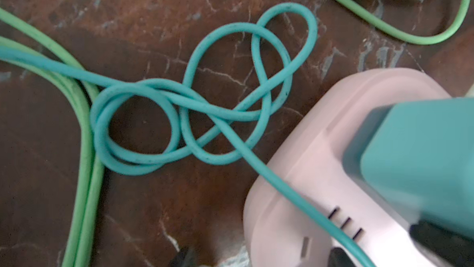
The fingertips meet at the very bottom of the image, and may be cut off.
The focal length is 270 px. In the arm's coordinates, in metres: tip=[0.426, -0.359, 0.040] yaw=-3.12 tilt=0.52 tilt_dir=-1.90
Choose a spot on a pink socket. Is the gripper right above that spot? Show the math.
Pink socket: pixel (279, 228)
Where the gripper would land: (259, 265)
Error right in the image ≈ 0.006 m
Error up in the image ≈ 0.013 m
Image right, in the arm's axes = (cos(yaw), sin(yaw)) = (cos(-3.12), sin(-3.12)) = (-1.000, -0.022)
Image up, in the arm's axes = (-sin(yaw), cos(yaw)) = (0.022, -1.000)
Move = error right × image right + error up × image up = 0.006 × (-1.000, -0.022) + 0.013 × (0.022, -1.000) = (-0.006, -0.013) m
New position = tip + move = (0.426, -0.359) + (-0.006, -0.013) = (0.420, -0.372) m
Length of the move = √((-0.006)² + (-0.013)²) = 0.014 m
Lined up (within 0.02 m)? 0.014 < 0.02, so yes
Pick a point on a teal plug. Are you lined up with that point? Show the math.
Teal plug: pixel (453, 170)
Where the gripper would land: (259, 265)
Error right in the image ≈ 0.031 m
Error up in the image ≈ 0.038 m
Image right, in the arm's axes = (cos(yaw), sin(yaw)) = (cos(-3.12), sin(-3.12)) = (-1.000, -0.022)
Image up, in the arm's axes = (-sin(yaw), cos(yaw)) = (0.022, -1.000)
Move = error right × image right + error up × image up = 0.031 × (-1.000, -0.022) + 0.038 × (0.022, -1.000) = (-0.030, -0.039) m
New position = tip + move = (0.426, -0.359) + (-0.030, -0.039) = (0.396, -0.398) m
Length of the move = √((-0.030)² + (-0.039)²) = 0.049 m
Lined up (within 0.02 m)? 0.049 ≥ 0.02, so no
